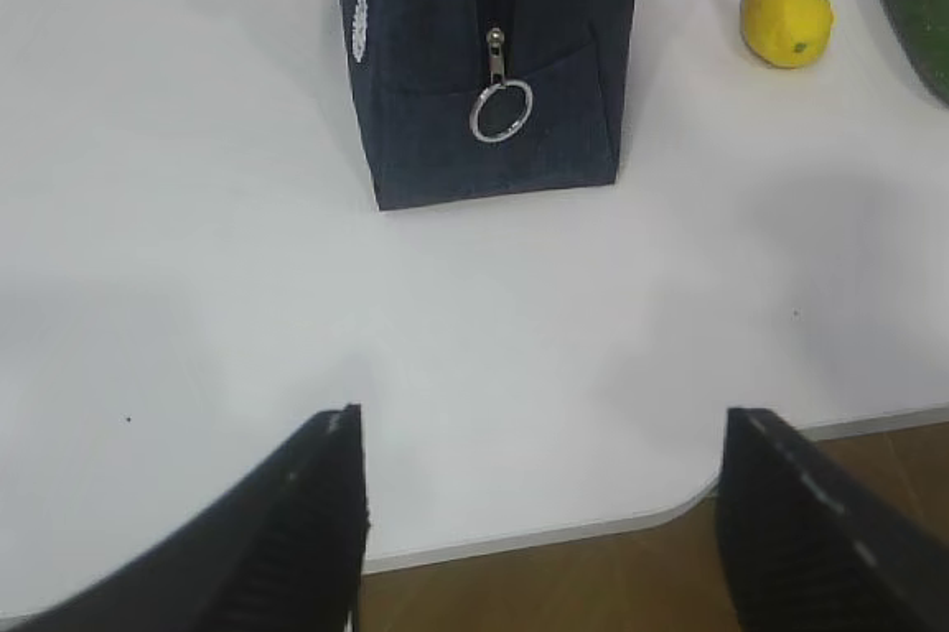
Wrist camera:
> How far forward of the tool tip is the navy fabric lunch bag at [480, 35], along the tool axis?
~26.7 centimetres
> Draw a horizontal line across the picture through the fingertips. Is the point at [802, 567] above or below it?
below
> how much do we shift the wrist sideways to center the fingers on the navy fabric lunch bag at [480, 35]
2.5 centimetres to the left
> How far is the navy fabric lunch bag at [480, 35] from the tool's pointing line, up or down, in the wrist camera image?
3.5 centimetres up
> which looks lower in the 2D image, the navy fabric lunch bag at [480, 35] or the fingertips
the fingertips
